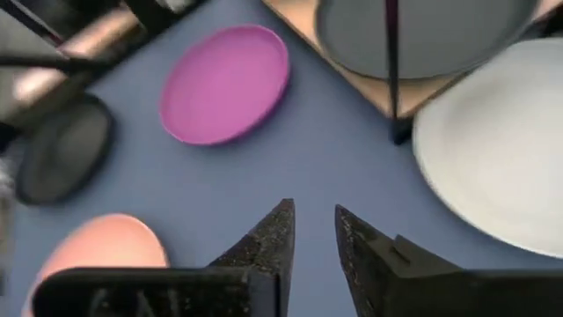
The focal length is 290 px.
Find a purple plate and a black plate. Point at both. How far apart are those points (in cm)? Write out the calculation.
Purple plate: pixel (227, 79), depth ≈ 40.0 cm
Black plate: pixel (71, 140), depth ≈ 46.7 cm
Difference in the image plane ≈ 28.3 cm
Depth difference = 46.7 - 40.0 = 6.7 cm
Straight-line distance = √(difference in the image plane² + depth difference²) = √(28.3² + 6.7²) = 29.1 cm
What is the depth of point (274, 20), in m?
0.43
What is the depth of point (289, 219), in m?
0.09
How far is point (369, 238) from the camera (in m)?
0.07
